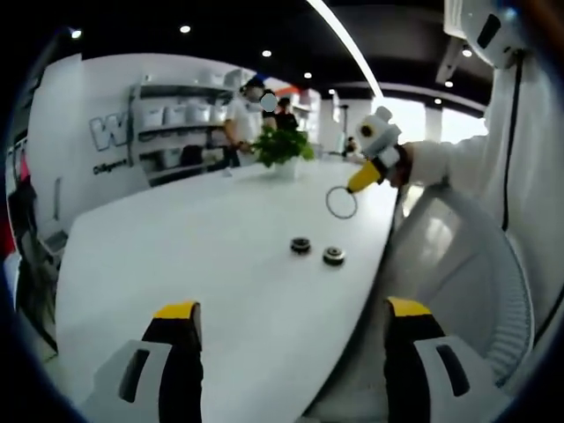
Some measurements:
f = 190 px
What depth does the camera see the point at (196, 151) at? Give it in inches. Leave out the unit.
83.9

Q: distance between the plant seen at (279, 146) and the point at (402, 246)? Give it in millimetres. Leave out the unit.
767

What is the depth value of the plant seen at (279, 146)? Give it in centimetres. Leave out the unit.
92.6

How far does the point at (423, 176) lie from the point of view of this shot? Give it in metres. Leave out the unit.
0.275

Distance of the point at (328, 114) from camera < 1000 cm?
Yes

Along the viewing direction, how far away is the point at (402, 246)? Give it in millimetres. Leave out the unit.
366

